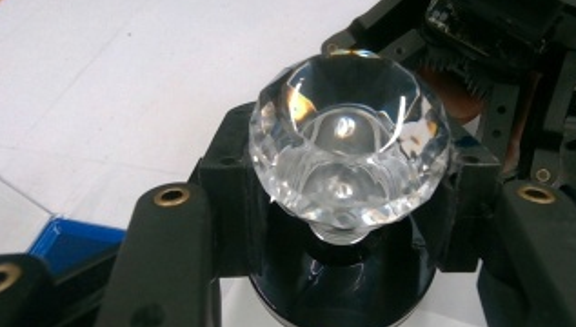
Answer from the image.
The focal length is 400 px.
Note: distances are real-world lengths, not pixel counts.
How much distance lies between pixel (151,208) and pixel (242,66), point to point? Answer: 11.7 inches.
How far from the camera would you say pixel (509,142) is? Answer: 6.3 inches.
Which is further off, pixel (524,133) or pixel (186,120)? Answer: Pixel (186,120).
